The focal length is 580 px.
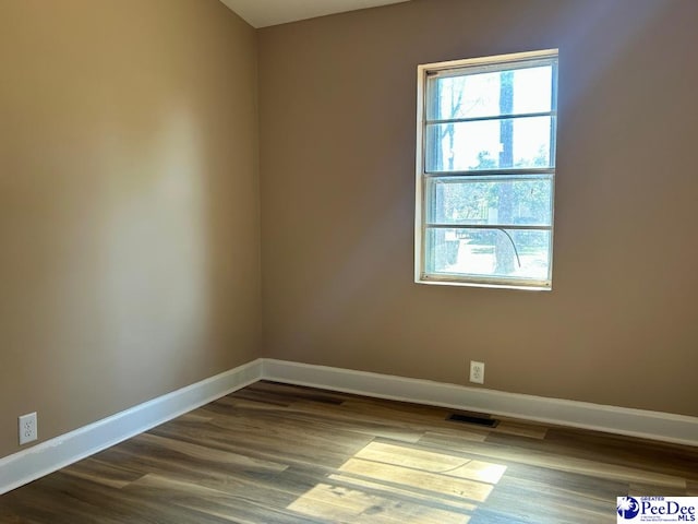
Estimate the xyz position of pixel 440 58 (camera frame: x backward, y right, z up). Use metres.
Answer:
(-3.43, 0.53, 1.19)

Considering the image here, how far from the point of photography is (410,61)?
351 centimetres

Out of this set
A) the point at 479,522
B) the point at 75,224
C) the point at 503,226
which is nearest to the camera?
the point at 479,522

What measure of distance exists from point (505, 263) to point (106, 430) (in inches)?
92.5

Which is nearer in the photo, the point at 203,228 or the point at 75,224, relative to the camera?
the point at 75,224

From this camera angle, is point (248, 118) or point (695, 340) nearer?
point (695, 340)

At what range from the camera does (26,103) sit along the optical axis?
8.31 ft

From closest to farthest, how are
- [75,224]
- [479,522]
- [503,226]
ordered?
[479,522], [75,224], [503,226]

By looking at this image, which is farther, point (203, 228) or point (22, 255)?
point (203, 228)

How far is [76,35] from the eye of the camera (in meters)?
2.75

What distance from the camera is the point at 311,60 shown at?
3.82 metres

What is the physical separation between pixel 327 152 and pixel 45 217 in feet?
5.85

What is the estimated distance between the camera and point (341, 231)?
12.5 ft

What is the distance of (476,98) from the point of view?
344cm

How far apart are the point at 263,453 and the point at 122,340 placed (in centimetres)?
95

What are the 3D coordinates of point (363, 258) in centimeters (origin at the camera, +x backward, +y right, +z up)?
(-375, 9, 2)

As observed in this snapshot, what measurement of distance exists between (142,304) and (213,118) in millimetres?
1242

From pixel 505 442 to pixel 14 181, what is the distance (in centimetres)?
261

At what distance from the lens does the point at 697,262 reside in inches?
114

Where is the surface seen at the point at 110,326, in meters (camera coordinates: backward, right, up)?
(-2.99, -1.22, -0.33)

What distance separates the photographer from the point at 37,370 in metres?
2.64

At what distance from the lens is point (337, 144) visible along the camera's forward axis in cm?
378

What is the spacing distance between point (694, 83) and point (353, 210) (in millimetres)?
1964
